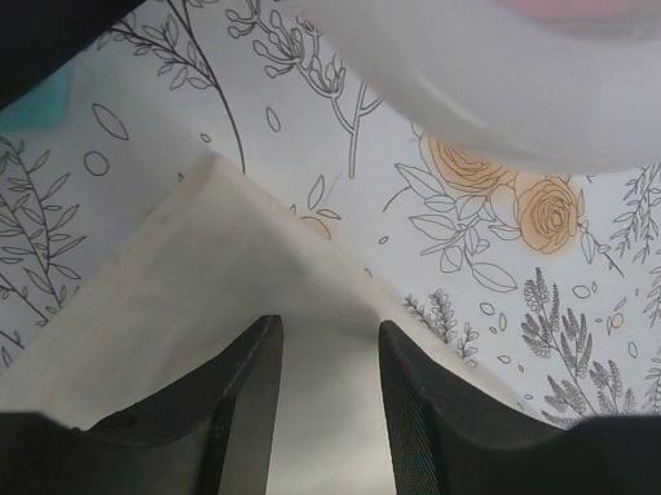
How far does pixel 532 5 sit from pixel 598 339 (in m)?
0.125

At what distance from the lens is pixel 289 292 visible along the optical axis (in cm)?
15.1

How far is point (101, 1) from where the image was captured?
0.364ft

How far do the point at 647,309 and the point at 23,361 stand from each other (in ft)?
0.723

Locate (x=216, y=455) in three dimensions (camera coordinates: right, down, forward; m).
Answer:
(-0.017, 0.030, 0.073)

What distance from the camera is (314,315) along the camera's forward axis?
0.508 feet

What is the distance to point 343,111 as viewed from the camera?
15.2cm

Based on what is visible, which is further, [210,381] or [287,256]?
[287,256]

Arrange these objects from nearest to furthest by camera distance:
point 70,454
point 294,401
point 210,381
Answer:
point 70,454, point 210,381, point 294,401

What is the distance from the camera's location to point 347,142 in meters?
0.153

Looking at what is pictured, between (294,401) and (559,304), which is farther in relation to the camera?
(559,304)

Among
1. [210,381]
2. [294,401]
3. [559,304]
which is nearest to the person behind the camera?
[210,381]

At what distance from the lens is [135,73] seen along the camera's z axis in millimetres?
133

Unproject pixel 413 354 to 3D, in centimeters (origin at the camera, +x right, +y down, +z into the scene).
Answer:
(1.8, 2.4, 11.1)

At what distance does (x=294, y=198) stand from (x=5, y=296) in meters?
0.081

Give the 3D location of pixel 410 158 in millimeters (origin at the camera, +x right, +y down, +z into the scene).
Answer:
(25, -28, 160)

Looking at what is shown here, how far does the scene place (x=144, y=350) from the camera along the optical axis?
141 millimetres

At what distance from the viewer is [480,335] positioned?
0.177m

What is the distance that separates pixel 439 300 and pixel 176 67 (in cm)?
10.7

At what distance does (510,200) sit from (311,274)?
0.075 metres

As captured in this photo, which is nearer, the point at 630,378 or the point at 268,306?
the point at 268,306

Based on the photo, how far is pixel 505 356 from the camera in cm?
18.2

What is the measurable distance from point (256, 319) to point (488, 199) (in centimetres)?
8.6
